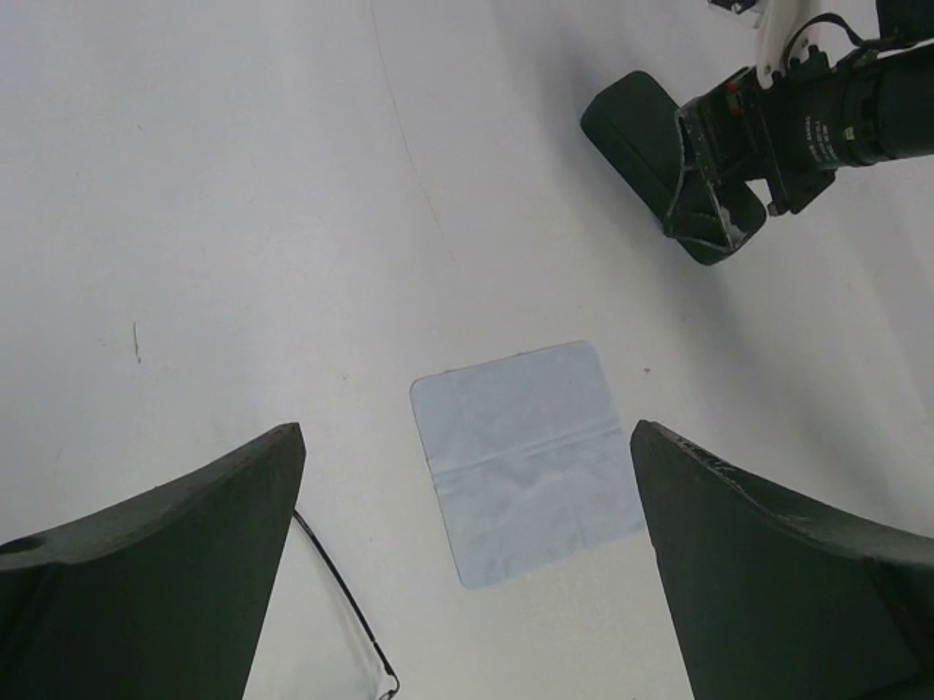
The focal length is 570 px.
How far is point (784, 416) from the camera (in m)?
0.439
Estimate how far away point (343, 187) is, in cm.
39.0
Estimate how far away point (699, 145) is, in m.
0.360
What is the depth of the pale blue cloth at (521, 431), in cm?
37.0
